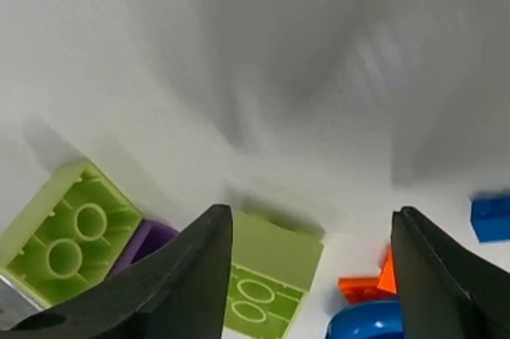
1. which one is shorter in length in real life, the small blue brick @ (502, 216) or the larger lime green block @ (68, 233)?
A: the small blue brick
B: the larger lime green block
A
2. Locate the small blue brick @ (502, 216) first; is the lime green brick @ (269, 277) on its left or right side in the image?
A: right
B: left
B
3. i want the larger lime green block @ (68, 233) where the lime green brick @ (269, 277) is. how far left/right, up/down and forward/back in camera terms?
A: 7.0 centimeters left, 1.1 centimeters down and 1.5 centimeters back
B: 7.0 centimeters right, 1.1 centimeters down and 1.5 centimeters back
B
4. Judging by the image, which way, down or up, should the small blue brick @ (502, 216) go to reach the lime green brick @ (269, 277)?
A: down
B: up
A
